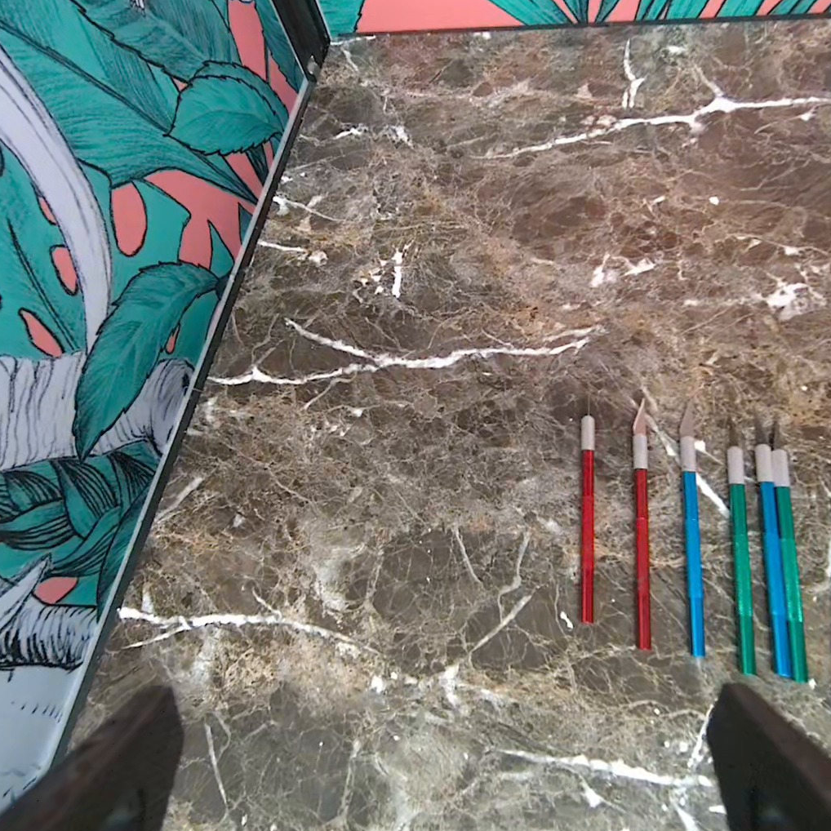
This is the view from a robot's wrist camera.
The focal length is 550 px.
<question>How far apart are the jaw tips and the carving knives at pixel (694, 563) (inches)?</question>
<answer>10.0</answer>
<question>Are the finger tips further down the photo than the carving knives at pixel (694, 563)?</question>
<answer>yes</answer>
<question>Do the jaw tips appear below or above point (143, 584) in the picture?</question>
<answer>below</answer>
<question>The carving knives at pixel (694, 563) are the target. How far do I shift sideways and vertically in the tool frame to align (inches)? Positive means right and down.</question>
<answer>(5.6, 4.9)</answer>
